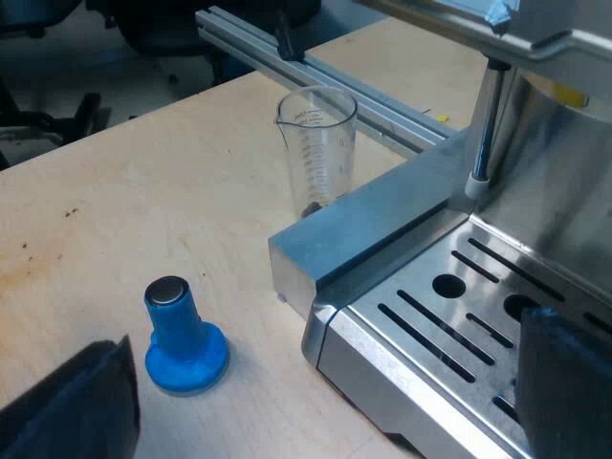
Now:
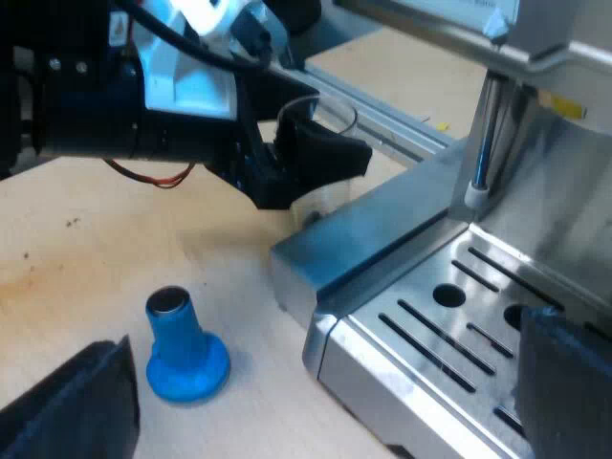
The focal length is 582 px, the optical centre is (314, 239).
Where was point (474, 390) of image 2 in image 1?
[474, 379]
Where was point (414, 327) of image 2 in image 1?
[414, 317]
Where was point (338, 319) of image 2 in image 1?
[337, 310]
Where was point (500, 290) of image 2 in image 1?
[500, 280]
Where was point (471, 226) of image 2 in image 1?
[472, 217]
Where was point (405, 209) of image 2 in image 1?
[405, 201]
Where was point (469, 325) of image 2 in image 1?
[468, 316]
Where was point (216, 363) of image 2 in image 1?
[215, 353]
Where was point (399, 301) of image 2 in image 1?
[398, 292]
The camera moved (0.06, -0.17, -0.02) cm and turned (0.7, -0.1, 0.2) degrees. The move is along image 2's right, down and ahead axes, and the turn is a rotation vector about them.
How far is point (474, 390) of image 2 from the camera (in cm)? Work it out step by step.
Match in image 1: (474, 379)
Lens distortion: small
Without the rotation = (474, 379) rotated by (-0.7, 0.1, -0.2) degrees = (476, 386)
Shift in y = 386 − 390 = -4 px, too small to triangulate
Depth ≈ 29.3 cm
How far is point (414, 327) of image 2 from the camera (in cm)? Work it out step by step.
Match in image 1: (414, 317)
Lens distortion: small
Without the rotation = (414, 317) rotated by (-0.7, 0.1, -0.2) degrees = (416, 324)
Shift in y = 324 − 327 = -3 px, too small to triangulate
Depth ≈ 32.2 cm
